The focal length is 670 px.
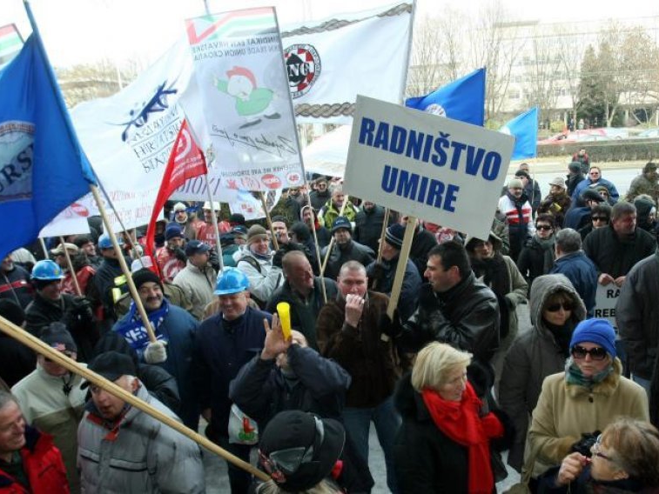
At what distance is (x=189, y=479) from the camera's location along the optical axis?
10.3ft

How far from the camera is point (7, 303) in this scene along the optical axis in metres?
4.73

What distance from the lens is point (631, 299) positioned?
16.4 ft

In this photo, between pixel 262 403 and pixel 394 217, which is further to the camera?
pixel 394 217

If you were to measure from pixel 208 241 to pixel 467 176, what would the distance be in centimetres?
637

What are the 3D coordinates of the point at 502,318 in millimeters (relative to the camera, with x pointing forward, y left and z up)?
(5251, -1367, -567)

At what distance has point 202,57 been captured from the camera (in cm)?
542

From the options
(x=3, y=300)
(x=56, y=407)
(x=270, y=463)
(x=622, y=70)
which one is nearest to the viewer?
(x=270, y=463)

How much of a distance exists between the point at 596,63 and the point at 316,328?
4951 cm

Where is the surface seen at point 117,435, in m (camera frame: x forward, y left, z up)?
(3.13, 1.00, -0.89)

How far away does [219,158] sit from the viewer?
547 cm

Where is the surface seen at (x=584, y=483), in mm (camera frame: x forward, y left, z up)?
(2604, -998, -925)

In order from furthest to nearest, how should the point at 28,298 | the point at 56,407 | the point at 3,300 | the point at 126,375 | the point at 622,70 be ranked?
1. the point at 622,70
2. the point at 28,298
3. the point at 3,300
4. the point at 56,407
5. the point at 126,375

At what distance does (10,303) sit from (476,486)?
137 inches

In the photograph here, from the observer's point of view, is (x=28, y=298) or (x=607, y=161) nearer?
(x=28, y=298)

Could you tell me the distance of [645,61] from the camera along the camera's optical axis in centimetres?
4454

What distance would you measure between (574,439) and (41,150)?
329cm

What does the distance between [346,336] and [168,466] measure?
1264 millimetres

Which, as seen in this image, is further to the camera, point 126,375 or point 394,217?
point 394,217

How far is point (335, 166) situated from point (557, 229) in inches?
192

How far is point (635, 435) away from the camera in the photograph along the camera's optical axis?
2.46 m

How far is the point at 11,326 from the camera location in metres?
2.83

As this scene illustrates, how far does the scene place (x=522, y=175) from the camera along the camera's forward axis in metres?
14.8
